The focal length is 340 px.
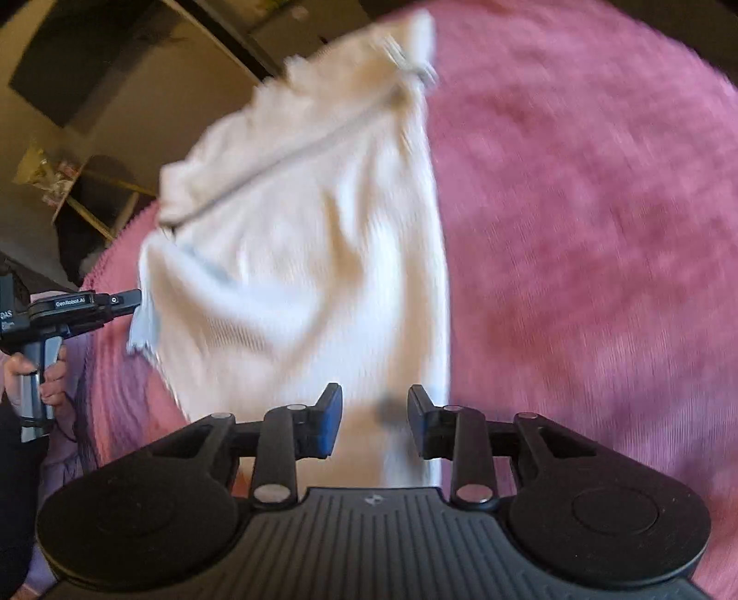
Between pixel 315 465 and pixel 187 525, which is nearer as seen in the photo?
pixel 187 525

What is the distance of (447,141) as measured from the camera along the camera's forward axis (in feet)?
0.737

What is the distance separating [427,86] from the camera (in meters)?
0.245

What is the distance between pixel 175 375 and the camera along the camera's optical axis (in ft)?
0.953

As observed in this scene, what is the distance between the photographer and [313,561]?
0.136 feet

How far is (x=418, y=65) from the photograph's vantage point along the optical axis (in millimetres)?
232

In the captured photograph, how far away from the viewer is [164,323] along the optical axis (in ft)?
1.043

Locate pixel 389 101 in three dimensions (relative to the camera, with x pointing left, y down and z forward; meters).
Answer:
(-0.014, -0.183, 0.259)

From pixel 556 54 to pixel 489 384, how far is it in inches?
10.43

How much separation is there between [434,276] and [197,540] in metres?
0.172

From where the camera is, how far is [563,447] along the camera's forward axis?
2.86 inches

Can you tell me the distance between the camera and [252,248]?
28.8 centimetres

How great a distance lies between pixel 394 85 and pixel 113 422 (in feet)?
1.681

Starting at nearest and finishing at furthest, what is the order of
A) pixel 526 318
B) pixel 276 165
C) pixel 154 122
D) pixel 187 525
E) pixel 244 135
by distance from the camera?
1. pixel 187 525
2. pixel 526 318
3. pixel 276 165
4. pixel 244 135
5. pixel 154 122

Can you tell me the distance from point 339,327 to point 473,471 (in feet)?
0.525

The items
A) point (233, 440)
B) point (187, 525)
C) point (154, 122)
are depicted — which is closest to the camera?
point (187, 525)

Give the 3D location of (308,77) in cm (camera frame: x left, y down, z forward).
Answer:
(8.5, -31.2, 37.5)

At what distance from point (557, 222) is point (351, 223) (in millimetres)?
133

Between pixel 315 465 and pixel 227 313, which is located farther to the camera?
pixel 227 313

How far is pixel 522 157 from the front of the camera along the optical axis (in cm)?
19.2

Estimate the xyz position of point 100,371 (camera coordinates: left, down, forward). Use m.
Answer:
(0.430, 0.091, 0.414)

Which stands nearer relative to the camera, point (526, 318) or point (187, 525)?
point (187, 525)

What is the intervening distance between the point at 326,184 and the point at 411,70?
4.89 inches
